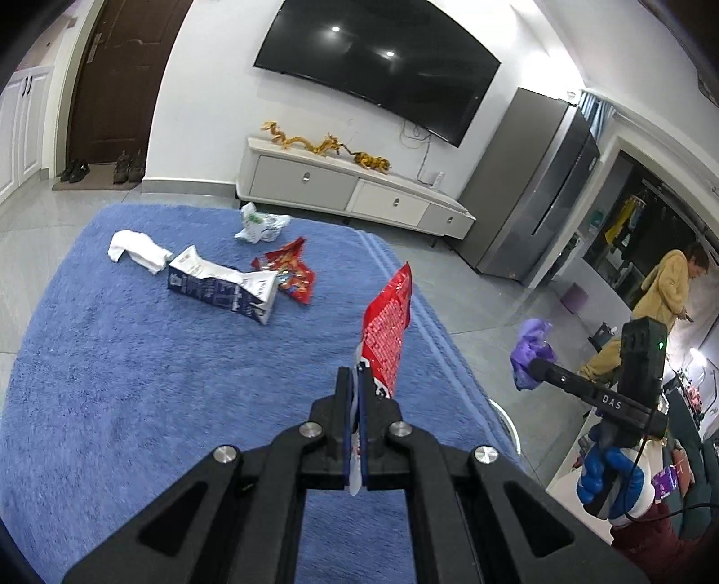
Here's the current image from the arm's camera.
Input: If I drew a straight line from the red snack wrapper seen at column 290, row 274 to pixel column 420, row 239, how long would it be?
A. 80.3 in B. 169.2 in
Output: A. 80.3 in
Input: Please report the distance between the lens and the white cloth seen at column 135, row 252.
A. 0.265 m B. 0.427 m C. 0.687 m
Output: A. 0.265 m
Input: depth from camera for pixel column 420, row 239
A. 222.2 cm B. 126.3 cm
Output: A. 222.2 cm
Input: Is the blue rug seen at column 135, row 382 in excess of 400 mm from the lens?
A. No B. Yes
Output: A. No
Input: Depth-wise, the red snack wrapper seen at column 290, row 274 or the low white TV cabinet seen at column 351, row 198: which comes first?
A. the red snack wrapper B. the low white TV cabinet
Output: A. the red snack wrapper
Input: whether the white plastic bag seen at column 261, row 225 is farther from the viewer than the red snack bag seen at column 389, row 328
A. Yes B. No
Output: A. Yes
